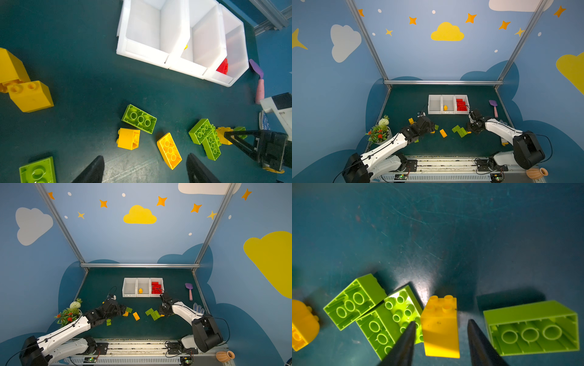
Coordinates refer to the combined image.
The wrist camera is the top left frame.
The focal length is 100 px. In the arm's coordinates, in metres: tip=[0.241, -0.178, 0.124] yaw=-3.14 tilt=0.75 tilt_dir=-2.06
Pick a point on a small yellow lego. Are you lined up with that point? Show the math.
Small yellow lego: at (129, 138)
Where the gripper would land, going straight down: (119, 140)
Offset right in the image ≈ 0.014 m
Offset up in the image ≈ 0.004 m
Image right, in the arm's axes = (cos(yaw), sin(yaw)) = (cos(-3.14), sin(-3.14)) = (-1.000, -0.002)
Image up, in the arm's axes = (-sin(yaw), cos(yaw)) = (0.002, -1.000)
Move = offset right * image right + offset up * image up = 0.014 * (-1.000, -0.002) + 0.004 * (0.002, -1.000) = (-0.014, -0.004) m
New position = tip + move = (0.241, -0.178) + (-0.014, -0.004) = (0.227, -0.182) m
Length of the move = sqrt((-0.014)^2 + (-0.004)^2) = 0.015 m
Lined up (within 0.02 m)? 0.015 < 0.02, so yes
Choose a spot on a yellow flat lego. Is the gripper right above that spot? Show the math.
Yellow flat lego: at (169, 150)
Where the gripper would land, going straight down: (119, 140)
Offset right in the image ≈ 0.110 m
Offset up in the image ≈ -0.027 m
Image right, in the arm's axes = (cos(yaw), sin(yaw)) = (cos(-3.14), sin(-3.14)) = (-1.000, -0.002)
Image up, in the arm's axes = (-sin(yaw), cos(yaw)) = (0.002, -1.000)
Move = offset right * image right + offset up * image up = 0.110 * (-1.000, -0.002) + (-0.027) * (0.002, -1.000) = (-0.110, 0.027) m
New position = tip + move = (0.241, -0.178) + (-0.110, 0.027) = (0.131, -0.151) m
Length of the move = sqrt((-0.110)^2 + 0.027^2) = 0.113 m
Lined up (within 0.02 m)? 0.113 >= 0.02, so no
